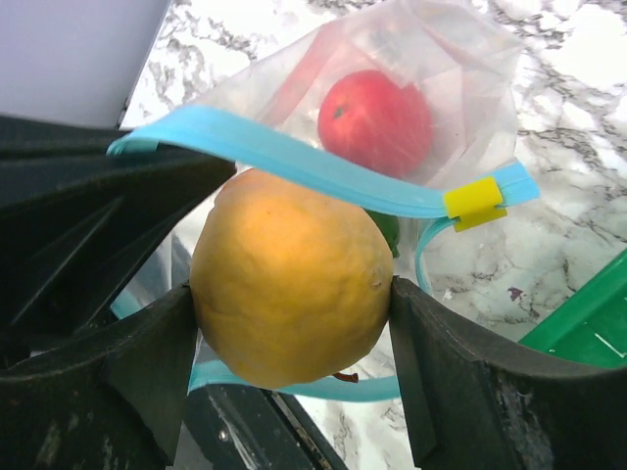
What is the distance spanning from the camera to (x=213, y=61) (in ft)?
1.436

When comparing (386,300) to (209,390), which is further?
(209,390)

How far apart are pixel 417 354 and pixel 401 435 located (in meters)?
0.236

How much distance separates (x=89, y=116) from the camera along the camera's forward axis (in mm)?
572

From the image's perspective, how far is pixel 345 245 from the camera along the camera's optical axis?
4.73 inches

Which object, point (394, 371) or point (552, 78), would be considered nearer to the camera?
point (552, 78)

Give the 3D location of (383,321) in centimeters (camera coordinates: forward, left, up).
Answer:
(13.3, -2.3, -2.9)

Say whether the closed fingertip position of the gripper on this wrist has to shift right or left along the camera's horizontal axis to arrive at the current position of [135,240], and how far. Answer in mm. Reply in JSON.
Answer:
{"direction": "left", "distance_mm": 55}

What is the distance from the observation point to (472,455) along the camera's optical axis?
0.074 m

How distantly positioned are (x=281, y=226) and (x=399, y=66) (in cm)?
24.2

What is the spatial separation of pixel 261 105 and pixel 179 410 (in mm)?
330

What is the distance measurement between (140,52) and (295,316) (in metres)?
0.587

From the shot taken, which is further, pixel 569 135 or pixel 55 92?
pixel 55 92

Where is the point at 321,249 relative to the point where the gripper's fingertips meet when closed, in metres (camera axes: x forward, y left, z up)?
(-0.032, -0.007, 0.016)

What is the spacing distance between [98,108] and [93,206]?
56.9 cm

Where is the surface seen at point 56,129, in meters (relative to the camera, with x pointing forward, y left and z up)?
(0.102, 0.070, 0.029)

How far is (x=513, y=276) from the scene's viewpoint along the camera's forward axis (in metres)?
0.262

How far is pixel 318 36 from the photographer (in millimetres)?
341

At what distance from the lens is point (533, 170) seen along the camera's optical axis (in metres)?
0.256

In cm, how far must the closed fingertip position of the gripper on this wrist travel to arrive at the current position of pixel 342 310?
3.4

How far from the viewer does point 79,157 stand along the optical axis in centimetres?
10.1

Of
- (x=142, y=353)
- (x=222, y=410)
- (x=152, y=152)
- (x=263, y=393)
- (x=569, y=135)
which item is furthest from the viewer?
(x=222, y=410)

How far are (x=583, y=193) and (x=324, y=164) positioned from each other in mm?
213

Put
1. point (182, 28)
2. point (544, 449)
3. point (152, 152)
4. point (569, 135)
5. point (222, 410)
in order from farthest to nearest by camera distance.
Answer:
point (182, 28), point (222, 410), point (569, 135), point (152, 152), point (544, 449)

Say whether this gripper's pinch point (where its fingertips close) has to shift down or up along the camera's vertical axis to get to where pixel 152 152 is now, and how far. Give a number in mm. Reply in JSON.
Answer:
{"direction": "up", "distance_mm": 45}

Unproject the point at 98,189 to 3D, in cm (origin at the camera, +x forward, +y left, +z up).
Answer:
(10.2, 5.8, 1.3)

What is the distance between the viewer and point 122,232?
121mm
